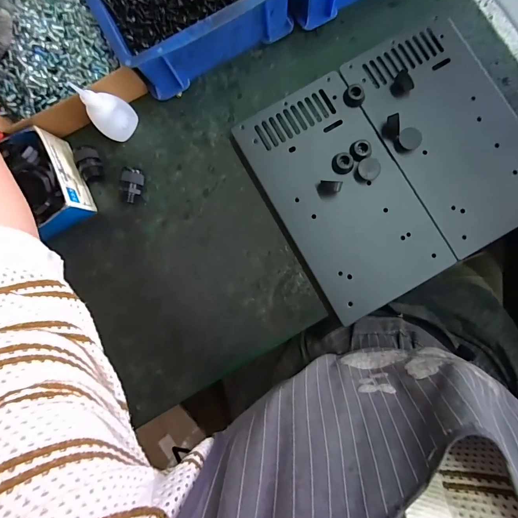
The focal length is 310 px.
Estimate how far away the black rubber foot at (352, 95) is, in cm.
36.7
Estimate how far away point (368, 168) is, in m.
0.35
